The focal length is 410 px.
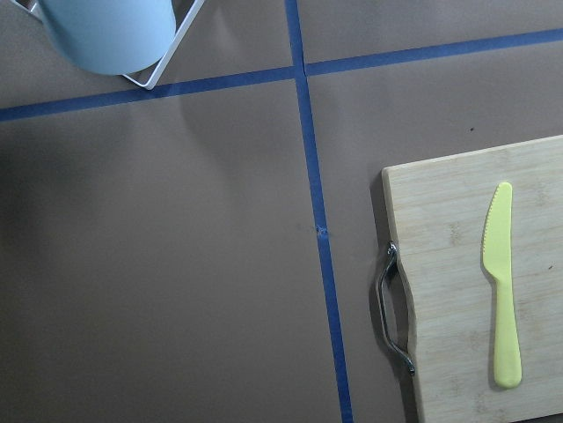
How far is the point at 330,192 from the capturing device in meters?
0.346

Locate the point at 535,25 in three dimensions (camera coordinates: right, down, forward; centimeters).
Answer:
(21.2, -15.7, 33.8)

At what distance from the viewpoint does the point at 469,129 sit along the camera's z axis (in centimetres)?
34.5

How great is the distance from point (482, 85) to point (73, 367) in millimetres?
421

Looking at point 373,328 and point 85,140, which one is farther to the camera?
point 373,328

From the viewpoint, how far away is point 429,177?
0.332 m

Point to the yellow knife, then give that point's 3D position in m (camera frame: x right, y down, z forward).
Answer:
(500,281), at (0.182, 0.057, 0.340)

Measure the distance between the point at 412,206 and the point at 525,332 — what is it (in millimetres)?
147

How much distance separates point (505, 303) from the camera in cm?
34.2

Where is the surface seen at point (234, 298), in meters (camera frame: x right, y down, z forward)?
(-0.040, 0.073, 0.351)

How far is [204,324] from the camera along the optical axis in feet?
1.154

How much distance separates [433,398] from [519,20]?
0.326 m

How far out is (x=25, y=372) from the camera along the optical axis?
34.8 cm

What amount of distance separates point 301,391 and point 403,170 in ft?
0.691

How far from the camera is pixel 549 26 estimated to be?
339 mm

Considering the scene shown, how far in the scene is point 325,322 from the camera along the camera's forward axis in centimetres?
35.6

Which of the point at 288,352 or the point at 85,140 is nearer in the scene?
the point at 85,140
